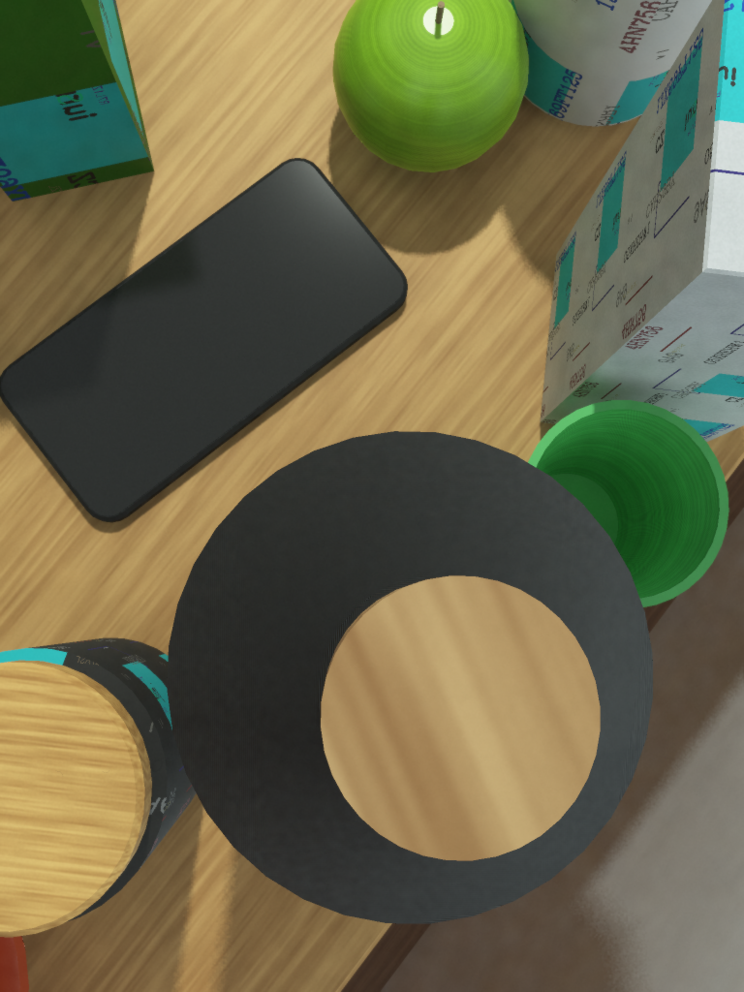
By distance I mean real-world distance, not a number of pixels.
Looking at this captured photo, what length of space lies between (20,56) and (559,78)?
201mm

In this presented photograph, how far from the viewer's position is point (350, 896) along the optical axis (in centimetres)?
17.6

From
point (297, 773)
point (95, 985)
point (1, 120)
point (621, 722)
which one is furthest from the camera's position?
point (95, 985)

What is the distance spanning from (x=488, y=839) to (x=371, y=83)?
33.1 centimetres

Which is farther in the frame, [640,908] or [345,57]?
[640,908]

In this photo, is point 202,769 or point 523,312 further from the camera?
point 523,312

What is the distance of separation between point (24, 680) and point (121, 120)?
215 millimetres

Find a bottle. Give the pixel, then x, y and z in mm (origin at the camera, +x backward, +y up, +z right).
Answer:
(414, 681), at (-113, -20, 5)

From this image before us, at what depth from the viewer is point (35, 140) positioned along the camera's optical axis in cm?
39.1

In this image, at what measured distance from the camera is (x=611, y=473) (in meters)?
0.409

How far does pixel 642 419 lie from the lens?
1.148ft

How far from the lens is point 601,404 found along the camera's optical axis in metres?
0.342

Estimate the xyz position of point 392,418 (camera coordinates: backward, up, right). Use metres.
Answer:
(-0.432, 0.032, 0.008)

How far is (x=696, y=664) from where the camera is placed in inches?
41.50

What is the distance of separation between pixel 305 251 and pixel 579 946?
2.081 ft

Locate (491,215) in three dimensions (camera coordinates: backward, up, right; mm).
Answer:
(-442, 117, 50)

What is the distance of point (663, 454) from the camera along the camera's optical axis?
0.365m

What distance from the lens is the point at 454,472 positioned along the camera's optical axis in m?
0.178
